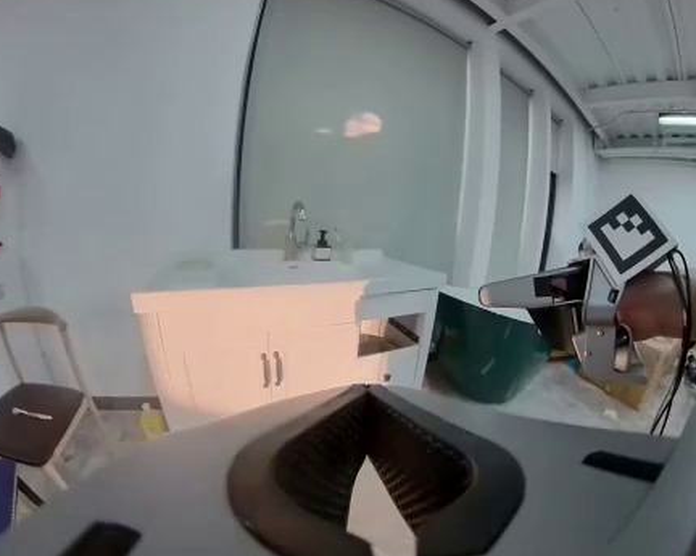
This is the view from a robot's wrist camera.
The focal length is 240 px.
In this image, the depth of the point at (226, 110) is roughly 0.852 m.
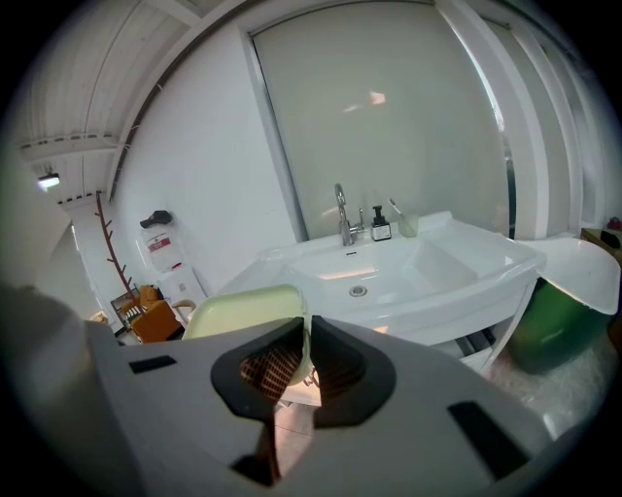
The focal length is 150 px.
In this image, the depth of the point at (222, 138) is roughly 0.658 m.
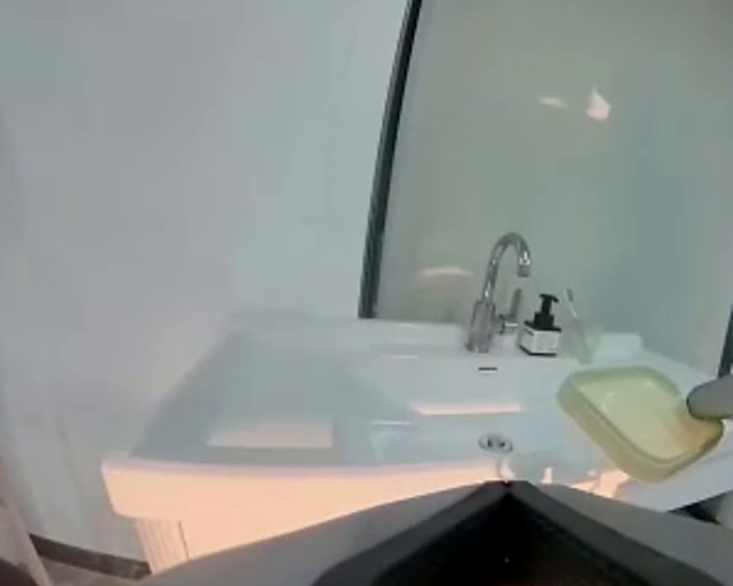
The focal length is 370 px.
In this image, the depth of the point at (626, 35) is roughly 0.830 m.
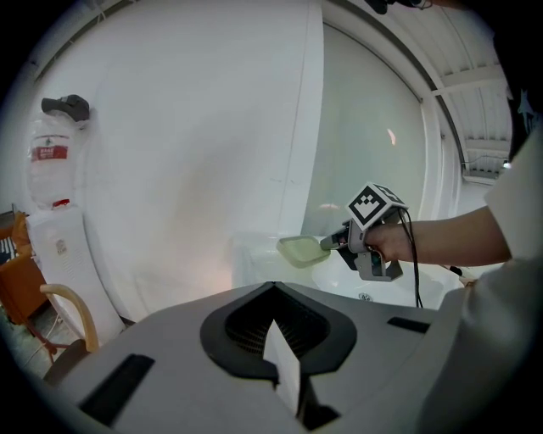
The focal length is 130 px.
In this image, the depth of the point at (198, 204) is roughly 0.391 m.
